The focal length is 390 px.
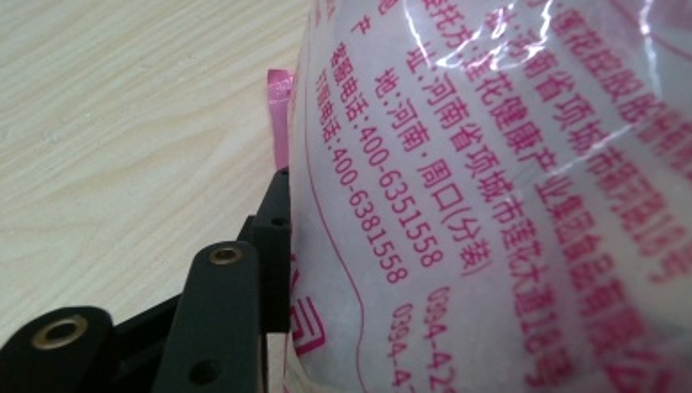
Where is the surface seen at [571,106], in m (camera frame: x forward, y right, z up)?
(0.054, 0.032, 0.013)

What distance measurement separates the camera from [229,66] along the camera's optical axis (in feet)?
0.577

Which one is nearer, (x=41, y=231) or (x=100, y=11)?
(x=41, y=231)

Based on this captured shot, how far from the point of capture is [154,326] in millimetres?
72

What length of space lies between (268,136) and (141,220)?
5.6 cm

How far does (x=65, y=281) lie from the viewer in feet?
0.427

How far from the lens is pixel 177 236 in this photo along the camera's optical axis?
0.136 metres

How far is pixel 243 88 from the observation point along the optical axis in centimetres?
16.9

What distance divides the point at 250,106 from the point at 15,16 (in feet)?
0.479

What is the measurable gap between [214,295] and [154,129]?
11.6 centimetres

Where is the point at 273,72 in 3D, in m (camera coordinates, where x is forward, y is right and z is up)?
(0.170, -0.032, 0.054)

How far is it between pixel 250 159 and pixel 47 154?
0.084 meters

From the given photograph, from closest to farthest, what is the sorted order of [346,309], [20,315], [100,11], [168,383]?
[168,383] → [346,309] → [20,315] → [100,11]

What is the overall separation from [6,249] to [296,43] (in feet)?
0.458

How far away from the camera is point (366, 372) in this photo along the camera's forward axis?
0.070 m

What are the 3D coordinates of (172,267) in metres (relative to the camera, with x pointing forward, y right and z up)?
(0.131, -0.059, -0.024)

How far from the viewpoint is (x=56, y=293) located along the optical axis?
0.128 metres

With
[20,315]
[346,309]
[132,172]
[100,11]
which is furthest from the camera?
[100,11]

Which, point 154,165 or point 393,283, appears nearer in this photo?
point 393,283

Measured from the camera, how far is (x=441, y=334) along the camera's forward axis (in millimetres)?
61

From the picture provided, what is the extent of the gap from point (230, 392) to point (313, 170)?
0.043m

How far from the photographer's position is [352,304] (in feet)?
0.238

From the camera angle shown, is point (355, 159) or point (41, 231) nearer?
point (355, 159)
